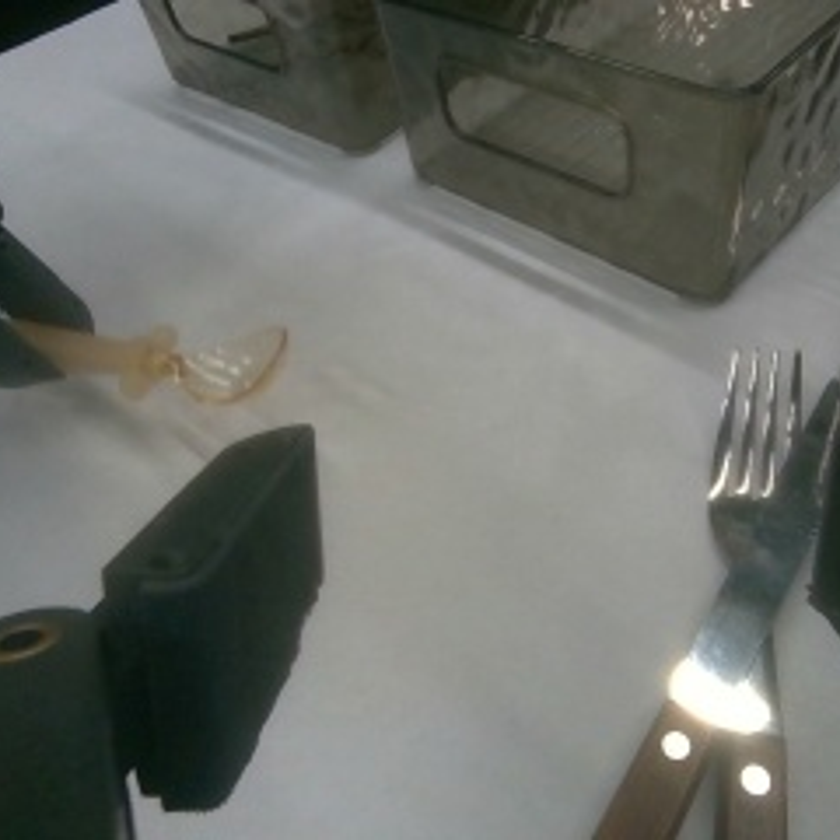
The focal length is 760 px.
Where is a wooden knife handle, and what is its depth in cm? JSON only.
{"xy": [656, 789], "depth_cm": 15.6}
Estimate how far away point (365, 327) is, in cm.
27.0
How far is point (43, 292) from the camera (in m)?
0.242
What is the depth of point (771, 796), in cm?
15.3
